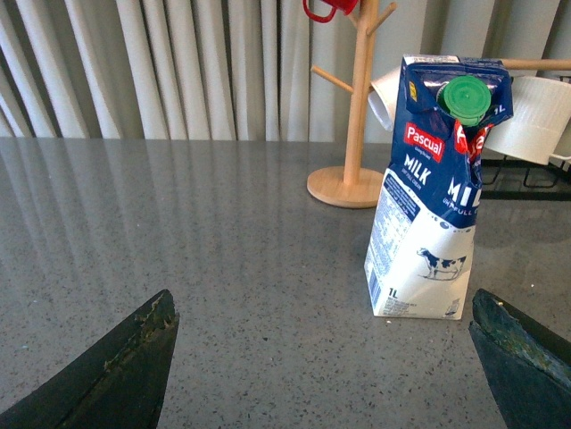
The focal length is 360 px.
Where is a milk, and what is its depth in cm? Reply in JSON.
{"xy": [434, 183], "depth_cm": 24.0}
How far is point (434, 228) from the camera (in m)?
0.24
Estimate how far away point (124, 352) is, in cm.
7.2
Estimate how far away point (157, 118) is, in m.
0.71
